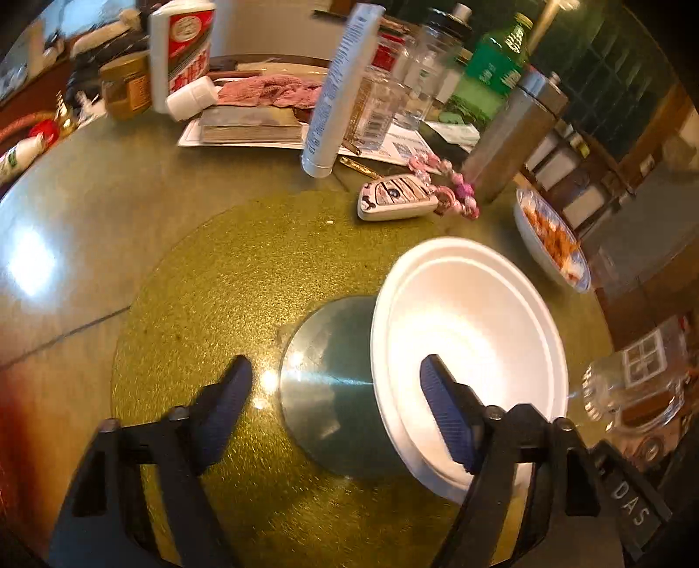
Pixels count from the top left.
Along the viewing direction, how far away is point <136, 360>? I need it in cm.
I'd say 12.4 cm.
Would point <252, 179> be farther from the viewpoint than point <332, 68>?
Yes
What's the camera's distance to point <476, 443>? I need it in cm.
Point <476, 443> sits about 6.4 cm away.
